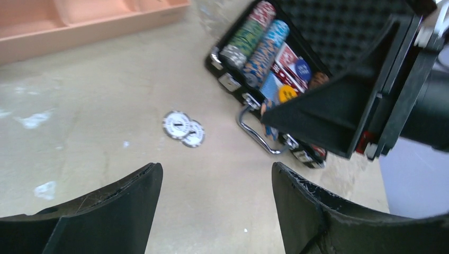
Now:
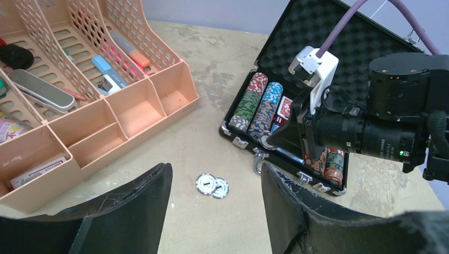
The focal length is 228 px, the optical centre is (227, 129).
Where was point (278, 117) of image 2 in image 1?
[276, 65]
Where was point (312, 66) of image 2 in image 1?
out of view
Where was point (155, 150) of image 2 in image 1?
[110, 59]
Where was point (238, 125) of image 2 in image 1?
[233, 59]
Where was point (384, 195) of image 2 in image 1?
[348, 174]
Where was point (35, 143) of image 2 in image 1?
out of view
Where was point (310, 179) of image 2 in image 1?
[296, 145]
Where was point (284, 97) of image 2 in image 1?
[285, 44]
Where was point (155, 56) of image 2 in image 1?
out of view
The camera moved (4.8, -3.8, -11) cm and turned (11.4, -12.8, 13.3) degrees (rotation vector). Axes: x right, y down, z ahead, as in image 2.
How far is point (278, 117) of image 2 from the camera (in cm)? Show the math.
Match in image 1: (276, 65)
Lens distortion: small
With the camera's turn undone = (276, 65) rotated by (-11.4, 12.8, -13.3) degrees = (318, 93)
Disparity in x = 318 - 278 = 40 px
Pixels from centre = 318 - 227 = 91 px
Depth = (focal length * move right - pixels from centre * move ahead) / disparity = (228 * 4.8 - 91 * (-11)) / 40 = (1094.4 - (-1001)) / 40 = 2095.4 / 40 = 52.4 cm
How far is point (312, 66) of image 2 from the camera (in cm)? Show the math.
Match in image 1: out of view, so can't triangulate
Estimated depth: about 26.0 cm
